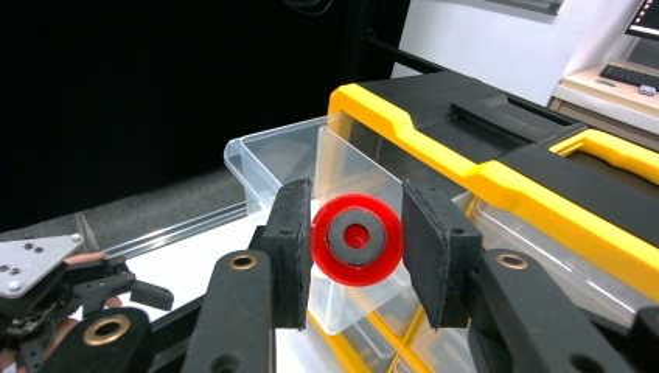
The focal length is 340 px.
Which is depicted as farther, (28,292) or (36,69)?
(36,69)

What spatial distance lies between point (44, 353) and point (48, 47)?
3.544 feet

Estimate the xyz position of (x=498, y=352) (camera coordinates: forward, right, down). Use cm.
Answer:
(6.5, 3.3, 3.2)

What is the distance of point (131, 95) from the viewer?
118.1 cm

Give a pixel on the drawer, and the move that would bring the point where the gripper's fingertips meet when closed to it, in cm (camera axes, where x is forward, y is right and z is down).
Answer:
(272, 156), offset (13.7, -5.0, -2.9)

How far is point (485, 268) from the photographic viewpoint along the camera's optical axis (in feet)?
0.224

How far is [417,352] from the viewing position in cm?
29.4

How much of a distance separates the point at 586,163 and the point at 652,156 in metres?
0.042

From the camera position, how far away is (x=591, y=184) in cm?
18.9

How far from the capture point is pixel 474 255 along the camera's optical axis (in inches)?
2.92

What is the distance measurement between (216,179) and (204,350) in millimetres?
1718

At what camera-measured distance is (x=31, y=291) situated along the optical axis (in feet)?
0.837

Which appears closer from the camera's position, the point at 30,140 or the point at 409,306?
the point at 409,306

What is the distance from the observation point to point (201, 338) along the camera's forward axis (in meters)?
0.050

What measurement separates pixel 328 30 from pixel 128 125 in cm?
91.3

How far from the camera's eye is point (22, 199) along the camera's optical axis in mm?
1170

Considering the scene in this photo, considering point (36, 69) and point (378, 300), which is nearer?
point (378, 300)

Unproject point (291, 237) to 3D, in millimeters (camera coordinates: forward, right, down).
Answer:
(75, -8, 11)

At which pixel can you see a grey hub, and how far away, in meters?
(355, 240), 0.112 meters
